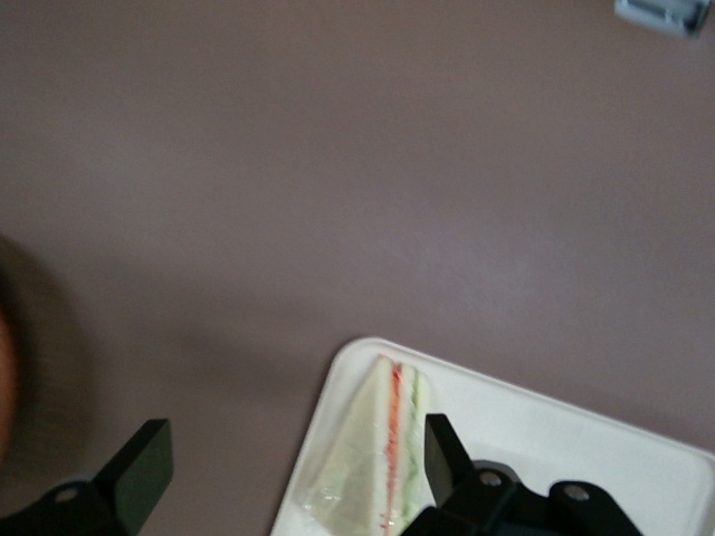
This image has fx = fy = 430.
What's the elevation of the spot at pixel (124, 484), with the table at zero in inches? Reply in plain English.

It's 10.1 inches up.

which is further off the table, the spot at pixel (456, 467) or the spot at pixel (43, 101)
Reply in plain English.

The spot at pixel (456, 467) is higher.

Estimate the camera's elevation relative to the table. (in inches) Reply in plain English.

The camera is at 14.4 inches.

